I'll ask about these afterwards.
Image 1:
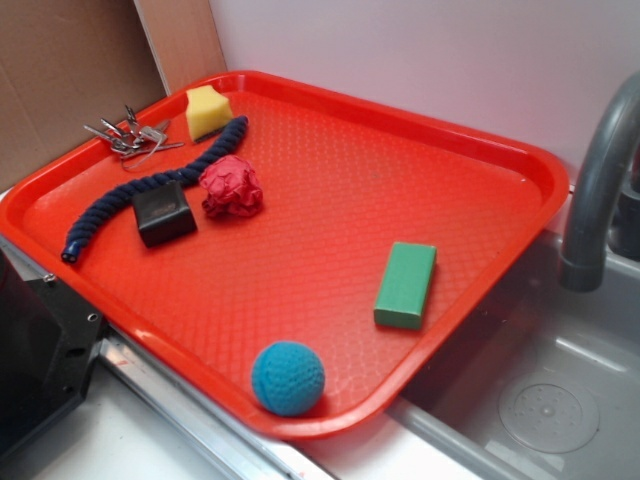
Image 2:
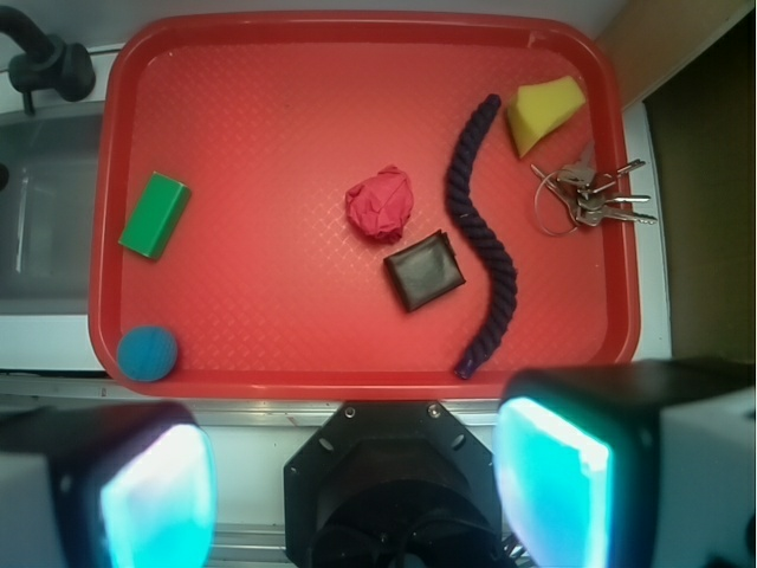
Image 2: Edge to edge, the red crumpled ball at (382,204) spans 0.05 m.
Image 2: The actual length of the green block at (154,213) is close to 0.06 m.
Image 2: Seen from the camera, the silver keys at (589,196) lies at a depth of 0.29 m.
